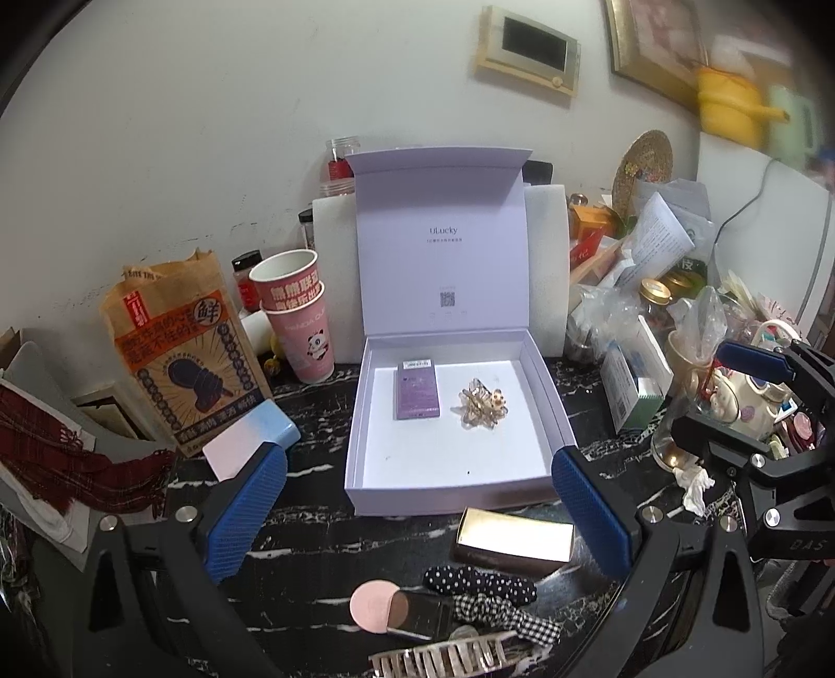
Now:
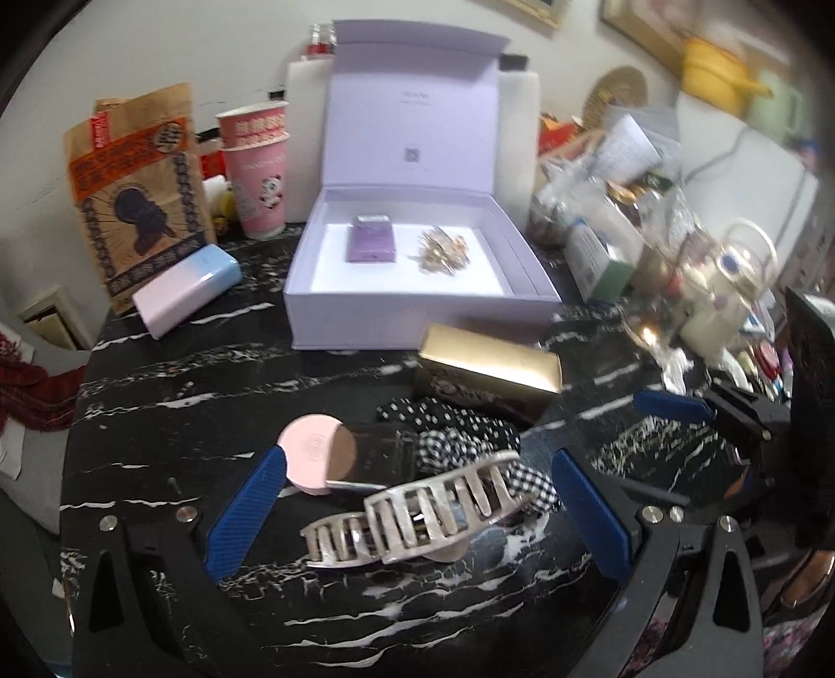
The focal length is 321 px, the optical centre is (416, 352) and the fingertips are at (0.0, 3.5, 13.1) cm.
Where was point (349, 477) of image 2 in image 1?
[403, 627]
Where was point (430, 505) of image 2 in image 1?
[456, 655]
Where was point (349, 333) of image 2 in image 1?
[401, 507]
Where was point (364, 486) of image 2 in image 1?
[413, 636]
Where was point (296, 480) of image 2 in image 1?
[364, 626]
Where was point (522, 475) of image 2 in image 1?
[529, 626]
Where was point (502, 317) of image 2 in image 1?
[530, 488]
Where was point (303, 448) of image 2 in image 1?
[369, 606]
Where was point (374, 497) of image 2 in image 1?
[419, 648]
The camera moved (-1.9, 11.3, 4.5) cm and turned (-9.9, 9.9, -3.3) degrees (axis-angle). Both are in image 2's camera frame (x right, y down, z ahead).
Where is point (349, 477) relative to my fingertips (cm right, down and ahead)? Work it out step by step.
Same point in image 1: (403, 627)
Lens distortion: too large to triangulate
Estimated depth: about 17.0 cm
Right of the camera: about -3.8 cm
Down from the camera: about 7.1 cm
From the fingertips = (right, down, depth) - fingertips = (-3.8, 7.1, 17.0) - (0.0, 3.5, 13.1) = (-3.8, 3.6, 3.9) cm
Would the fingertips close on that exact spot? no
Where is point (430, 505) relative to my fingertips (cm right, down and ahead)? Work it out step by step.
Same point in image 1: (456, 655)
Lens distortion: too large to triangulate
Estimated depth: about 13.8 cm
Right of the camera: about 0.7 cm
Down from the camera: about 7.1 cm
From the fingertips = (right, down, depth) - fingertips = (0.7, 7.1, 13.8) - (0.0, 3.5, 13.1) = (0.7, 3.6, 0.7) cm
Would the fingertips close on that exact spot? no
